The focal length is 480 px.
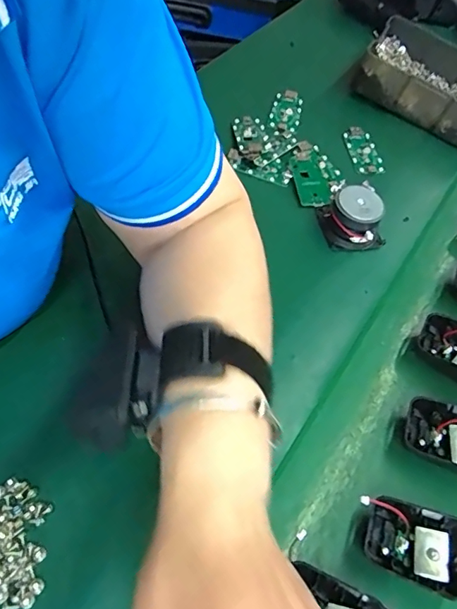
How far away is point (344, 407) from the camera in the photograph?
0.359 metres

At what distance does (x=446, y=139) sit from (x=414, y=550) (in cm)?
42.4

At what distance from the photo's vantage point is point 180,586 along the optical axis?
170 mm

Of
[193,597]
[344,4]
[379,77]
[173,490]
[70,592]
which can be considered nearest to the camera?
[193,597]

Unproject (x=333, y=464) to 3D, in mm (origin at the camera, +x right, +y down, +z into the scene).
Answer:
(73, 111, 333)

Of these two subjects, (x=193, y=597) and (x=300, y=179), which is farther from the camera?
(x=300, y=179)

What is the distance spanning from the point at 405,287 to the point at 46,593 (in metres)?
0.348

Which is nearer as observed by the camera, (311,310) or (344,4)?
(311,310)

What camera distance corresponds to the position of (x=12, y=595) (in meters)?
0.256

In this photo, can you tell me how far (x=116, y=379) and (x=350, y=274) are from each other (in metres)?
0.212

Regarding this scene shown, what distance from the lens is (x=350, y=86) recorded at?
577 mm

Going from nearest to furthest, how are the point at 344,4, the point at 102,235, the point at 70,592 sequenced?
1. the point at 70,592
2. the point at 102,235
3. the point at 344,4

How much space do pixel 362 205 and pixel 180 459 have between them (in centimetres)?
28.9

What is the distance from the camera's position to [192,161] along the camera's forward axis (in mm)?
275

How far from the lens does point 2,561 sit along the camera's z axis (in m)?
0.262

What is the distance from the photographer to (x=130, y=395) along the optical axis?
0.250 m

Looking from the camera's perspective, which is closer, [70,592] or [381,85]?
[70,592]

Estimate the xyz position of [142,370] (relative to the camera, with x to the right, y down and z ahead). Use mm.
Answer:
(-46, 35, 257)

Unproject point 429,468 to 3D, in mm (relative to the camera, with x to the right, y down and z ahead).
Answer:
(146, 120, 352)

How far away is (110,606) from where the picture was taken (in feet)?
0.885

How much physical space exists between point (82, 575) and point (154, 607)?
0.127 m

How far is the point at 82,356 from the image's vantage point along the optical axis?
0.339m

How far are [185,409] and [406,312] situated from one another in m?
0.260
